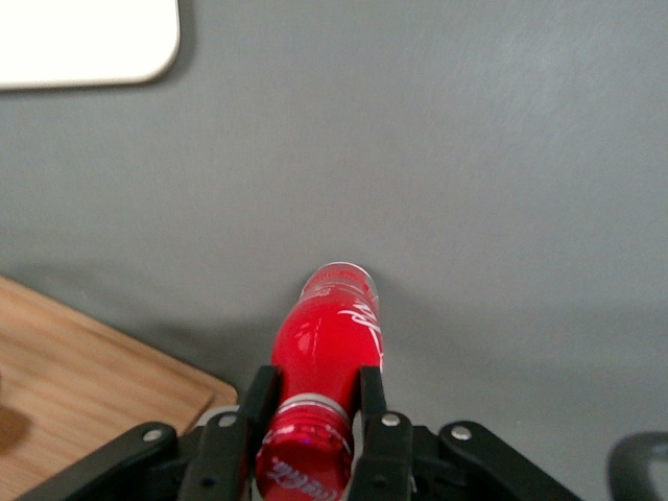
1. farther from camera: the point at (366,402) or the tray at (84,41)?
the tray at (84,41)
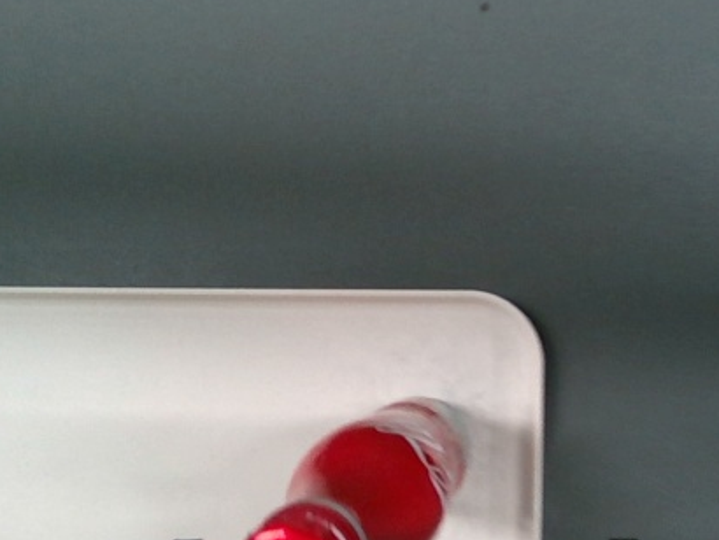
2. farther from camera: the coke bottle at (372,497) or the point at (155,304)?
the point at (155,304)
